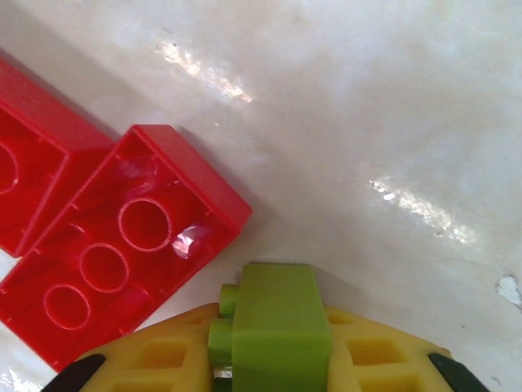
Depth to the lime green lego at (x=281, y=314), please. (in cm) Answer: 6.7 cm
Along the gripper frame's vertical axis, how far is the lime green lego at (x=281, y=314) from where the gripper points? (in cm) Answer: up 2.1 cm
